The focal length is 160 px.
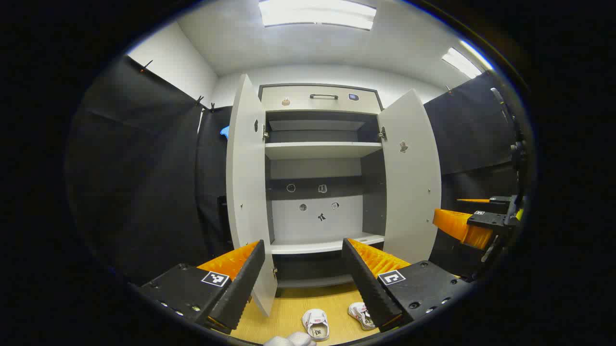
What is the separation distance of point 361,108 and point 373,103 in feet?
0.265

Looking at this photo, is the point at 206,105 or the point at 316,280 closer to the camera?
the point at 316,280

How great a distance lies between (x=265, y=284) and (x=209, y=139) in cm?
109.1

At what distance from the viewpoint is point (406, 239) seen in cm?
38.6

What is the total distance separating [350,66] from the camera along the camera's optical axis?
158.7 cm

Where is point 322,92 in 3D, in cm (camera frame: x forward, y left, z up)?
(56.3, -6.3, 38.7)

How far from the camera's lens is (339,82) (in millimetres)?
1545

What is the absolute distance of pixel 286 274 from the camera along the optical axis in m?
0.542

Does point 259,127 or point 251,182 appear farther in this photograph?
point 259,127

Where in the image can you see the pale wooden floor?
[288,307]

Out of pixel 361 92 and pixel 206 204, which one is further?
pixel 206 204

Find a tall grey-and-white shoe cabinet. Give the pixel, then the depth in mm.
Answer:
[320,168], 789 mm

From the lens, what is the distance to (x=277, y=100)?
0.548m

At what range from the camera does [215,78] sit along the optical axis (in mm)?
1373

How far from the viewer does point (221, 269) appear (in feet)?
0.249

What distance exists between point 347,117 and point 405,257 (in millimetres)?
677

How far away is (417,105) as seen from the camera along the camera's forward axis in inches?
13.06

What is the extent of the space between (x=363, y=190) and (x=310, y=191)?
0.282 metres

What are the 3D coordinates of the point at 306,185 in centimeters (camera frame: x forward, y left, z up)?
(78.0, 0.7, -6.9)
